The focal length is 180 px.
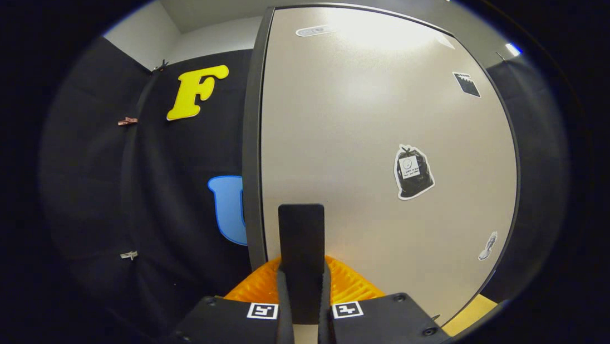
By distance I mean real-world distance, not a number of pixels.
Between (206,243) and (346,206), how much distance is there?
0.606m

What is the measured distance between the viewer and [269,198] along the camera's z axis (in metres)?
0.142

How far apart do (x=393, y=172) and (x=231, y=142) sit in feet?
1.760

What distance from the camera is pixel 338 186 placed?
0.464ft

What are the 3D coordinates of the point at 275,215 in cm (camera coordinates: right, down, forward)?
(-2.4, 4.0, 14.1)

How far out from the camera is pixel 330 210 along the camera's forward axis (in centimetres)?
14.0

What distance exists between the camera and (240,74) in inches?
22.65

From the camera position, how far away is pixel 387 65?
0.154m

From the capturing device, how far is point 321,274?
105mm

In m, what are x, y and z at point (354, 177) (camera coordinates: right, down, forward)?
(0.041, 0.005, 0.142)

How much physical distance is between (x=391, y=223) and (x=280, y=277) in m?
0.105

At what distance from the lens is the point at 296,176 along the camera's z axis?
14.3cm

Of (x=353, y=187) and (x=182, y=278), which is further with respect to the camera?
(x=182, y=278)

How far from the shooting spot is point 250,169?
14.4cm

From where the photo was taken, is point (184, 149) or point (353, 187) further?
point (184, 149)

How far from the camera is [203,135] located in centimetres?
54.2

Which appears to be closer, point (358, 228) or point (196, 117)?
point (358, 228)

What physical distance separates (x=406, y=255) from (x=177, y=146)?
70.8 centimetres

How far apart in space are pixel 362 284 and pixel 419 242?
0.091m

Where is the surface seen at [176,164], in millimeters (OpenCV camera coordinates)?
(-461, -34, 517)

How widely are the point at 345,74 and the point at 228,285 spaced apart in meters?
0.802
